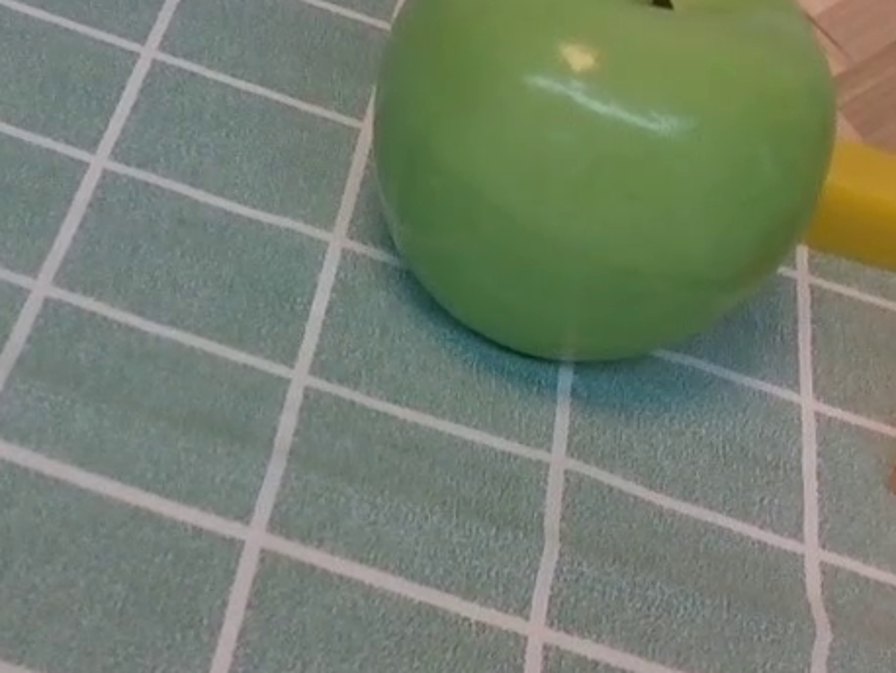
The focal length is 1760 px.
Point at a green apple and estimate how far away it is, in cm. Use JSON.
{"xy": [607, 98], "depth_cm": 28.3}
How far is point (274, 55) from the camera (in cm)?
37.3
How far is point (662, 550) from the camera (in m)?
0.304
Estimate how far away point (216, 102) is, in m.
0.357
